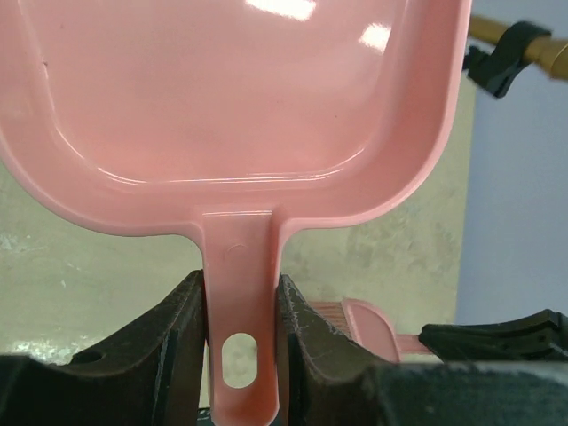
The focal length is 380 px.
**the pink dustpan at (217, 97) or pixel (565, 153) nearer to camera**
the pink dustpan at (217, 97)

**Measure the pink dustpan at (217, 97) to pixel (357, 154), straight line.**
about 5.6 cm

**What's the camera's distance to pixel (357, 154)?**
about 14.6 cm

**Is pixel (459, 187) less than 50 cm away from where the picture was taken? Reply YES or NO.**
NO

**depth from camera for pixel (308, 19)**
about 13.3 cm

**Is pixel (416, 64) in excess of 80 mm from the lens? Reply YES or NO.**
YES

